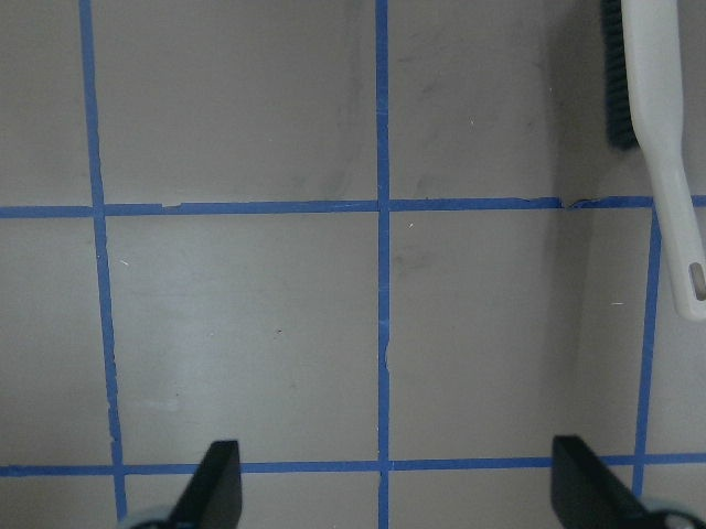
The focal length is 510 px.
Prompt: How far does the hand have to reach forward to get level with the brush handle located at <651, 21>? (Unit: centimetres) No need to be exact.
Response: 23

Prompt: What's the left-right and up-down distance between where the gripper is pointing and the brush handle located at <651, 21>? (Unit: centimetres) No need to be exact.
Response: right by 20, up by 22

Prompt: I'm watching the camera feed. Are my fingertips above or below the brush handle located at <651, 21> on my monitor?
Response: below

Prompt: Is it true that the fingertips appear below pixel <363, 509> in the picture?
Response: no

